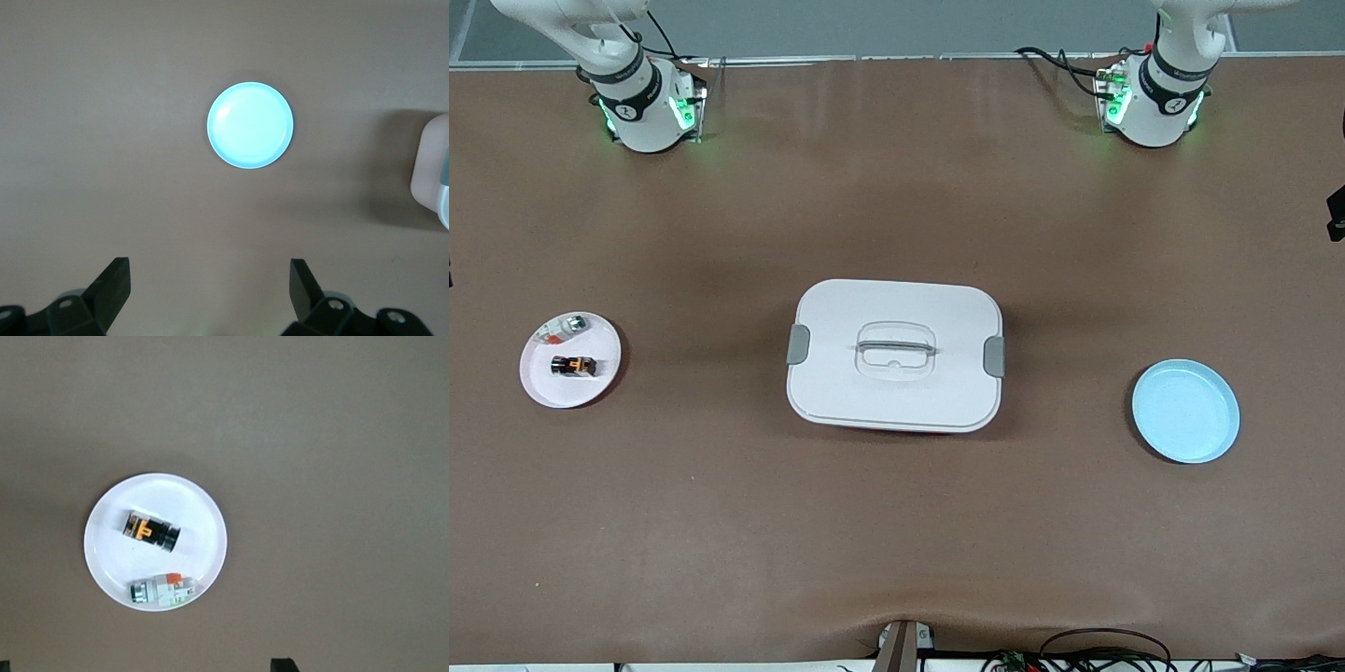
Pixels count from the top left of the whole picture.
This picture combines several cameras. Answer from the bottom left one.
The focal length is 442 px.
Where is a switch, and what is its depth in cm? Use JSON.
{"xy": [150, 530], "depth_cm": 54.5}
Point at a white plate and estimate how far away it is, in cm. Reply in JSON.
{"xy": [202, 517], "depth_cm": 58.3}
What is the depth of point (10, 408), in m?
0.543
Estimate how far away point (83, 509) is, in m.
0.573
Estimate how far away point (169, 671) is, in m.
0.623
